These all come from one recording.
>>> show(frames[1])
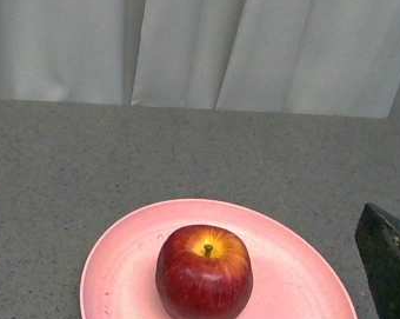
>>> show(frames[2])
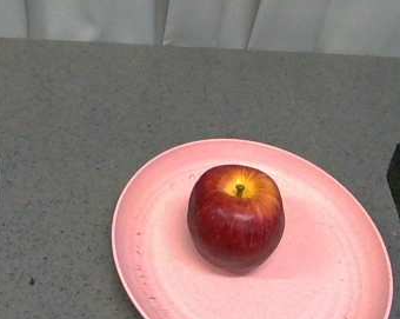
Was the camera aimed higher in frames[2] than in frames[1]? no
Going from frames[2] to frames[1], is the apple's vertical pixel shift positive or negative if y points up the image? negative
